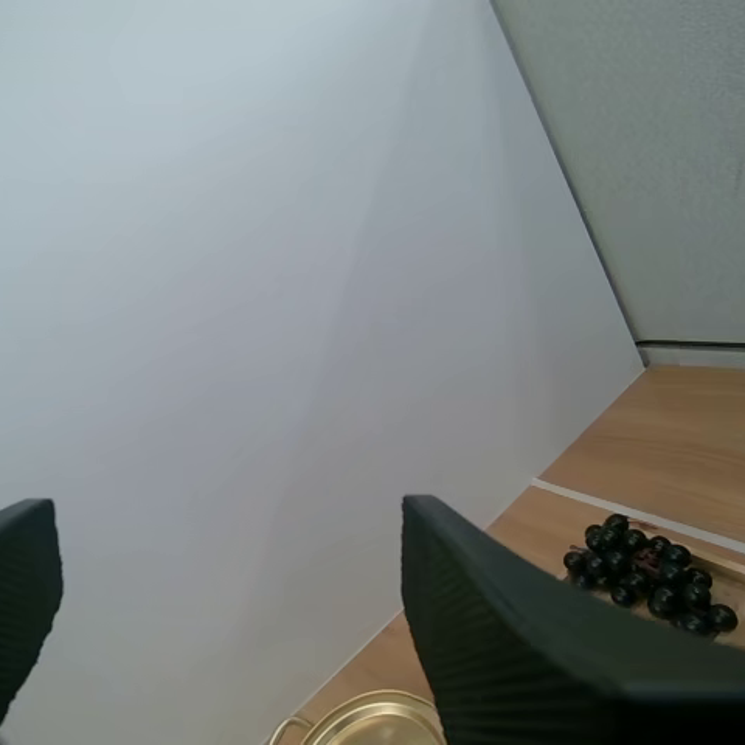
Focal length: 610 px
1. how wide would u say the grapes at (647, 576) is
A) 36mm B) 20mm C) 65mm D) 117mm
C) 65mm
